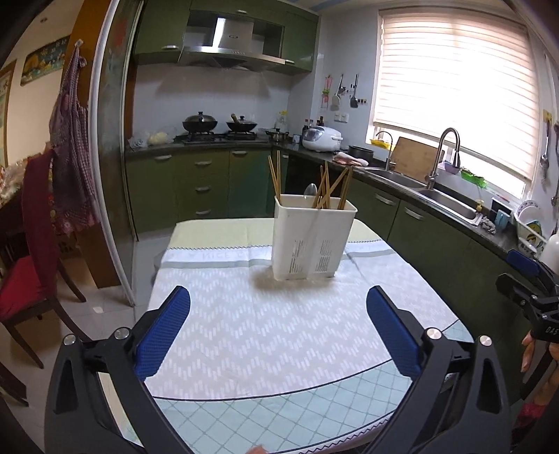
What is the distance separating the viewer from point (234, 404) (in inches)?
7.81

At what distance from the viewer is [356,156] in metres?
1.408

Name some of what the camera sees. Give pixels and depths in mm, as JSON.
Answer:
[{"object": "pale cloth", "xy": [273, 332], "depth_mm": 312}, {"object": "table", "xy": [280, 412], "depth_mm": 194}, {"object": "white holder", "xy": [313, 241], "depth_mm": 384}, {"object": "spoon", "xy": [310, 190], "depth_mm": 403}]

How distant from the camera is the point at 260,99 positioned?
211.1 cm

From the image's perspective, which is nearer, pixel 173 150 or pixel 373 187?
pixel 373 187

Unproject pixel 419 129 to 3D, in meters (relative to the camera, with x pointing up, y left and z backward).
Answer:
(0.753, -1.063, -1.232)

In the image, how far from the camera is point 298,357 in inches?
10.80

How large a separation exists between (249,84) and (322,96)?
80.2 centimetres

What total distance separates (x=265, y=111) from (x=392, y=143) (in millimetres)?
1467

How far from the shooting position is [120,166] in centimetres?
124.1

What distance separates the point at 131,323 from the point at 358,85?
2487mm

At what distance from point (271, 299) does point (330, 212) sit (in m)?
0.187

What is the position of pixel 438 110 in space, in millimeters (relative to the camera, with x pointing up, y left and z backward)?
(852, -1153, -1036)

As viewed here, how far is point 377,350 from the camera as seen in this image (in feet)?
0.931

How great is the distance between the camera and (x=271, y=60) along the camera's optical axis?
1.497 meters

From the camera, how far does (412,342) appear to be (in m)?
0.061

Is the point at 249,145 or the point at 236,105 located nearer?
the point at 249,145

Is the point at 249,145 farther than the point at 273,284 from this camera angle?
Yes
